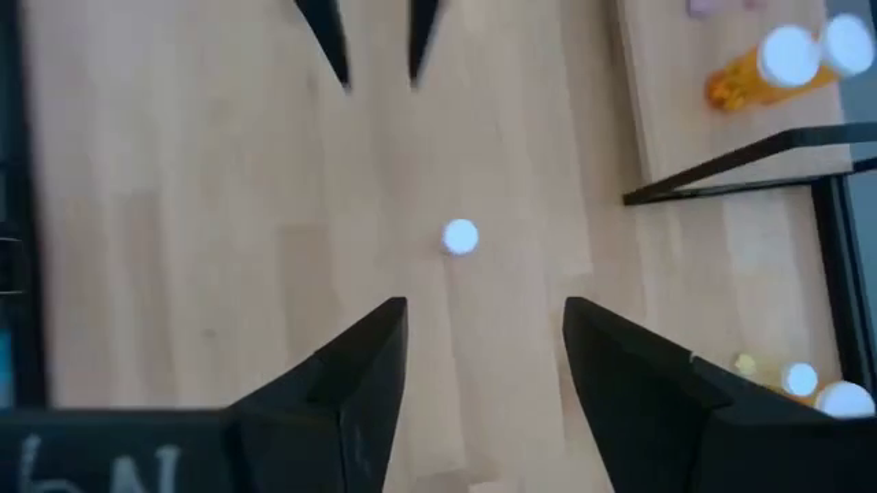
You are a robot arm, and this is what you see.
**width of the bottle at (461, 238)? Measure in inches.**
1.1 inches.

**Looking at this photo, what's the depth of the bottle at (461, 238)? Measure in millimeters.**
340 millimeters.

